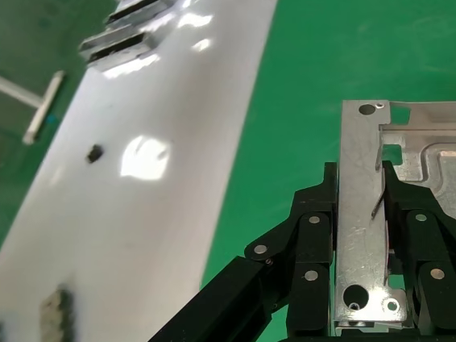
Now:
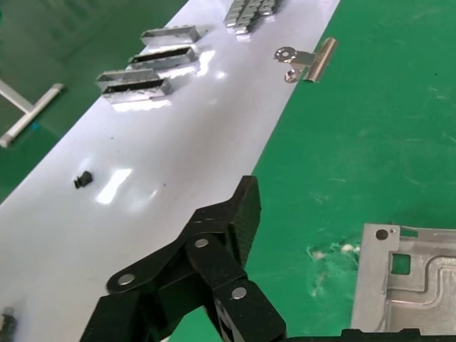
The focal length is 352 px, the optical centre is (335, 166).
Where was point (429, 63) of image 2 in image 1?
out of view
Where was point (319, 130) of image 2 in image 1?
[314, 36]
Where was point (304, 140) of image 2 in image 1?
[299, 52]
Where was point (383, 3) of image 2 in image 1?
out of view
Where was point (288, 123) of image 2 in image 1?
[279, 38]
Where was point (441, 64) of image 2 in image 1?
out of view
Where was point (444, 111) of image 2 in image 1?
out of view
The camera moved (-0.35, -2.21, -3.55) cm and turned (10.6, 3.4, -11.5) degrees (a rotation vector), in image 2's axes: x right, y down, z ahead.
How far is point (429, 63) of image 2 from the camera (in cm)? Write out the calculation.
Match in image 1: out of view, so can't triangulate
Depth by eye ≈ 38.4 cm
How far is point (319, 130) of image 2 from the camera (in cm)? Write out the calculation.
Match in image 1: (314, 36)
Lens distortion: small
With the camera's turn undone = (314, 36) rotated by (-10.6, -3.4, 11.5) degrees = (313, 102)
Shift in y = 102 − 130 = -28 px
Pixels from centre = 102 − 166 = -64 px
Depth = (focal length × move down − pixels from centre × move ahead) ÷ shift = (352 × (-2.21) − (-64) × (-3.55)) ÷ (-28) = (-777.92 − 227.2) ÷ (-28) = -1005.12 ÷ (-28) = 35.9 cm
